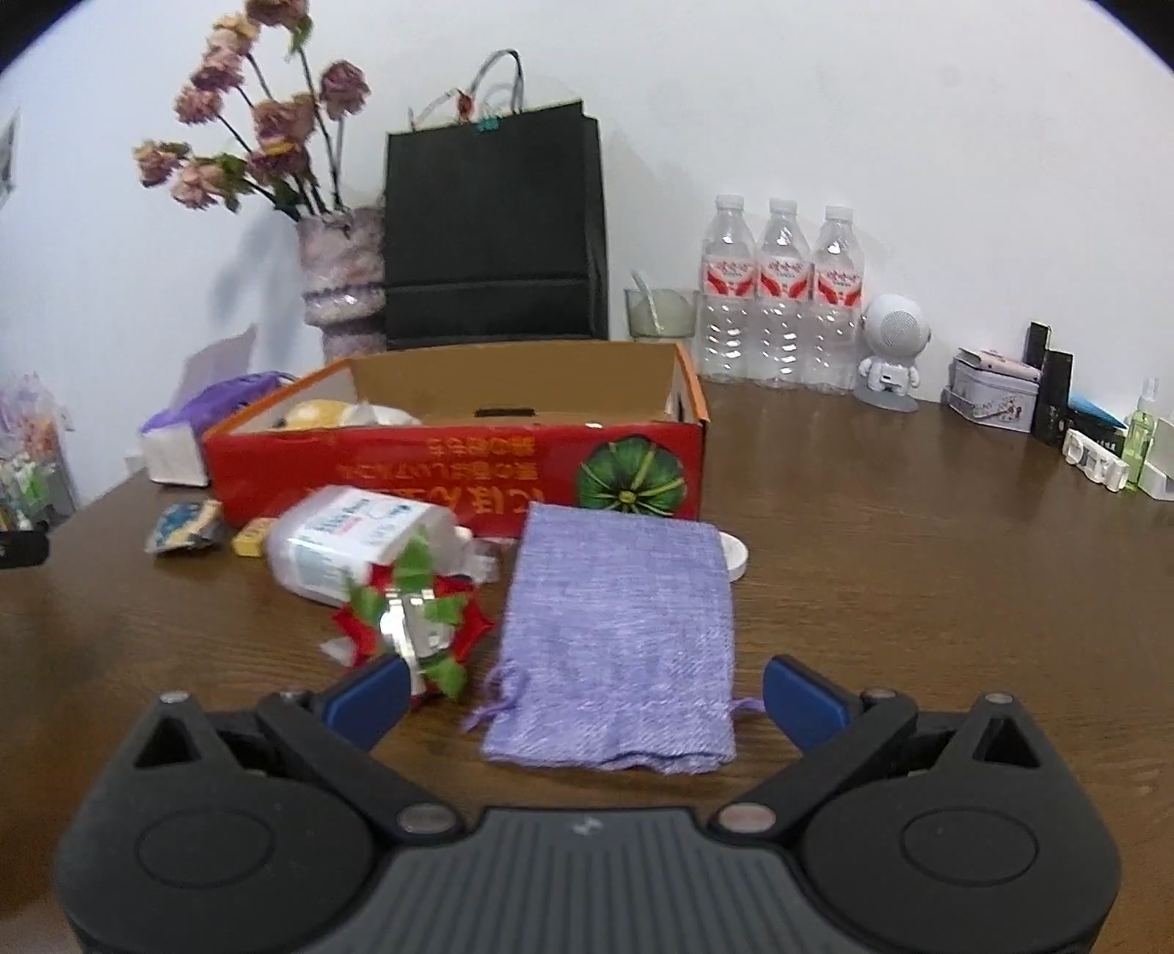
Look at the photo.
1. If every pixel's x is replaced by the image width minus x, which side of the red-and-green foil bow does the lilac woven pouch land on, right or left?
left
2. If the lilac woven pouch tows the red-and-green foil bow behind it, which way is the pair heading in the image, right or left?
right
